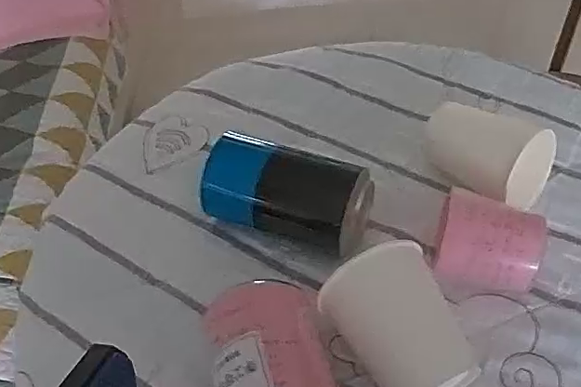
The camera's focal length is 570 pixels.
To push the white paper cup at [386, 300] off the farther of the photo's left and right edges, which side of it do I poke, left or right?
right
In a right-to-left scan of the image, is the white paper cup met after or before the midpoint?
before
